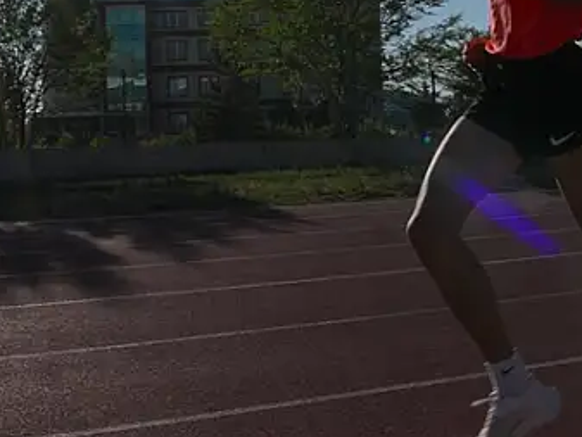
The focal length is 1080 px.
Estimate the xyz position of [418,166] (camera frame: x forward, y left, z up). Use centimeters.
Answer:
(3637, -402, 175)

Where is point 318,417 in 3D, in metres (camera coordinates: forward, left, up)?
(4.62, -0.09, -0.81)

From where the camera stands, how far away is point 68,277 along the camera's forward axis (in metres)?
9.25

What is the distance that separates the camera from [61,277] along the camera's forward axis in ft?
30.4

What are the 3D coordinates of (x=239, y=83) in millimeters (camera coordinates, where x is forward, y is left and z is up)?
(49027, 2373, 6130)

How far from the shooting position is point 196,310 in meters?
7.48

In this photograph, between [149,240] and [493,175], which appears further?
[149,240]

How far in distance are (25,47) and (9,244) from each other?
108 feet

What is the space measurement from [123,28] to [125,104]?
15.4 metres

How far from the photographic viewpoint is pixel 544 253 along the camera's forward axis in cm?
1112

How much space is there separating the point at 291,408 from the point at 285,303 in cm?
305

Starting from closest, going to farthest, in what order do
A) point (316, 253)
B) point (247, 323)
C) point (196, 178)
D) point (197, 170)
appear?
1. point (247, 323)
2. point (316, 253)
3. point (196, 178)
4. point (197, 170)

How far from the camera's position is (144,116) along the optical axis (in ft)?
250

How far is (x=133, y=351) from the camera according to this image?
5997mm

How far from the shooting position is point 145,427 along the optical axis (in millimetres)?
4415

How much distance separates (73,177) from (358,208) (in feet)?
55.6

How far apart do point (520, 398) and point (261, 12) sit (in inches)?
1808

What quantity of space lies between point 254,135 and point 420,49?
27.8 ft

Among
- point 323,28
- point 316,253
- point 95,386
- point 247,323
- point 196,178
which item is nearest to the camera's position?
point 95,386

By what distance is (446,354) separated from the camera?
595 cm

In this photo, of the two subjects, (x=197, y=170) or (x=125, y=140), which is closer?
(x=197, y=170)

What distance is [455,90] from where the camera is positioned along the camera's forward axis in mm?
52811

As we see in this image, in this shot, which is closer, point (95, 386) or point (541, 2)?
point (541, 2)
